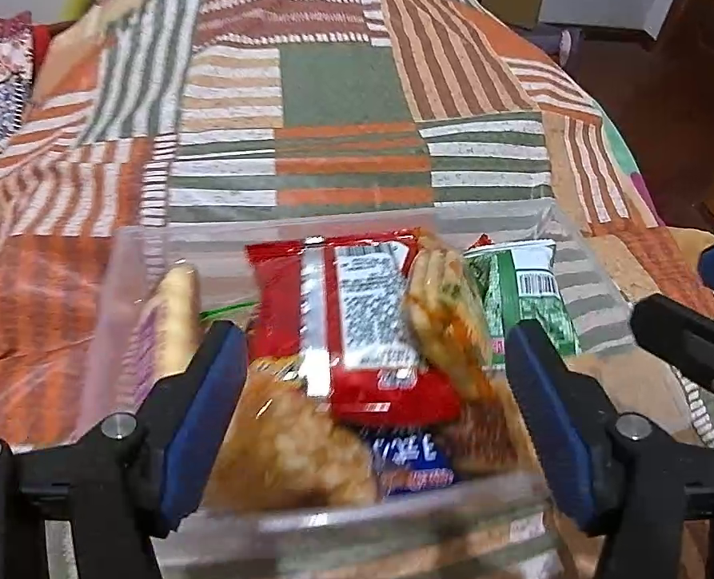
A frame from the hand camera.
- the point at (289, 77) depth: 16.0in
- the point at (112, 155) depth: 13.7in
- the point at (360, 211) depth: 13.7in
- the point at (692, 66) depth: 63.9in
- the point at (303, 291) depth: 8.6in
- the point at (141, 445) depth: 3.1in
